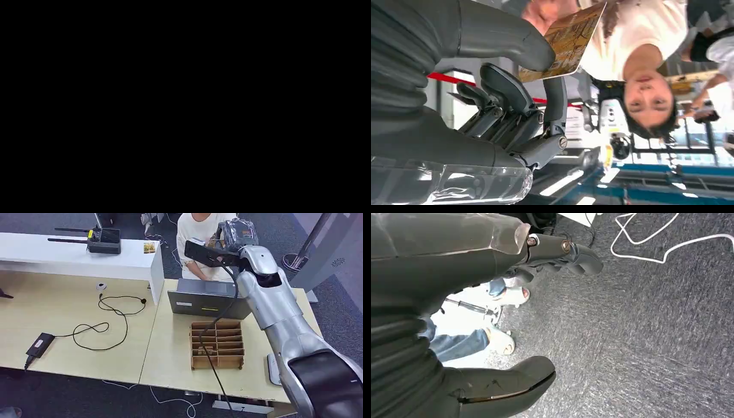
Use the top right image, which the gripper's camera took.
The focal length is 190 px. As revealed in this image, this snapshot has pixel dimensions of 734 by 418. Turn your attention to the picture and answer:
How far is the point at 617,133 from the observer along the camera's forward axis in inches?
60.69

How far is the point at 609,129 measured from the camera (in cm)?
156.3
